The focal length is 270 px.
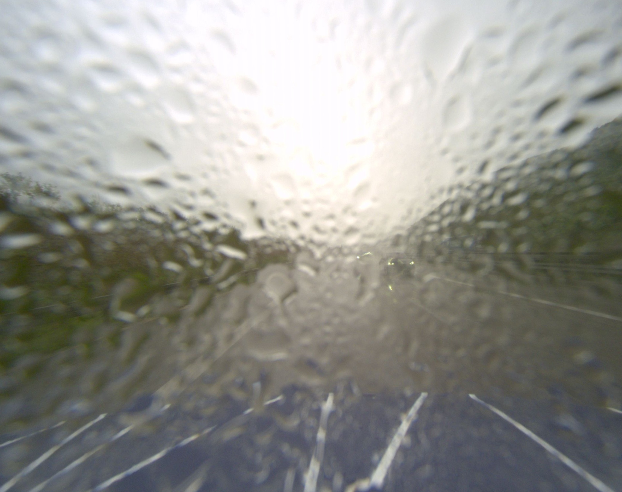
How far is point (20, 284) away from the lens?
9.20m

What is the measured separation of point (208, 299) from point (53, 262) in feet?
19.7

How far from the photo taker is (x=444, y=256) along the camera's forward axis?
29.0 m

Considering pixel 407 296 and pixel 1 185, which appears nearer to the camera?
pixel 407 296

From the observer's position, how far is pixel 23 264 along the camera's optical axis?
1037 centimetres

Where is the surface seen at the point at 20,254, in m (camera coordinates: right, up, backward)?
(-10.33, -0.35, -10.72)

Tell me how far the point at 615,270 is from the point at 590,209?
46.0 metres

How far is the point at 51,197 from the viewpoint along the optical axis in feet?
52.4

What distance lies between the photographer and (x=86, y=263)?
12.3 metres

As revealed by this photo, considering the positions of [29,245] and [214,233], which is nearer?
[29,245]

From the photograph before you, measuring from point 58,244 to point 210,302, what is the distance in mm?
7780

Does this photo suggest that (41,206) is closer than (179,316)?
No

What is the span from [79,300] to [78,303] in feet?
0.48

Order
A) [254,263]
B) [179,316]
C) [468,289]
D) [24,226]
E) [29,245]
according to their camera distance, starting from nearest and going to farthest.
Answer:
[179,316] → [468,289] → [29,245] → [24,226] → [254,263]

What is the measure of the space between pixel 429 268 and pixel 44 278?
14.3 m

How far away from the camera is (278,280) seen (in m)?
17.7

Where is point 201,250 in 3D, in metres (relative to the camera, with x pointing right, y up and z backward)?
(-9.30, -0.47, -24.39)

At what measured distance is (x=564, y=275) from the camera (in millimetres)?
12083

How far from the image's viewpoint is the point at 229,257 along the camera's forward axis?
89.4ft

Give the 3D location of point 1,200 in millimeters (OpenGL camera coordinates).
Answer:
(-13939, 1987, -13746)

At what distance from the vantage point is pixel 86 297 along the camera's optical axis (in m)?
10.3

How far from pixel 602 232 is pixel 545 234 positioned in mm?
11585

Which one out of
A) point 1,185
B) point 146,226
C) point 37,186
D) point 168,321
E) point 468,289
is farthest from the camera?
point 146,226
